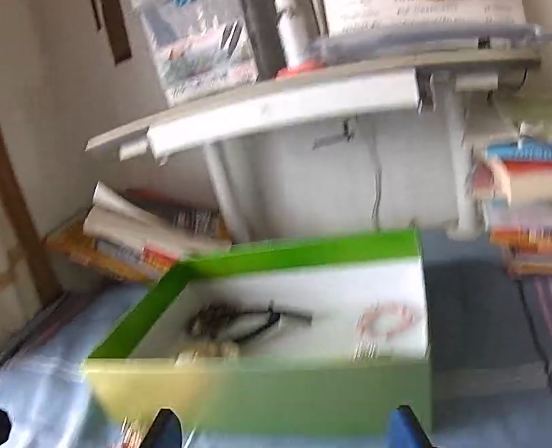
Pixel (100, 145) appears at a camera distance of 426 millimetres.
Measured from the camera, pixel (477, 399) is 262 millimetres away.
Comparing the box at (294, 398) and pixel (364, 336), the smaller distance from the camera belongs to the box at (294, 398).
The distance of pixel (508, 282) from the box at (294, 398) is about 270 millimetres.
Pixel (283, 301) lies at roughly 446 millimetres from the camera.
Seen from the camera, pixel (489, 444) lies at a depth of 220 millimetres.
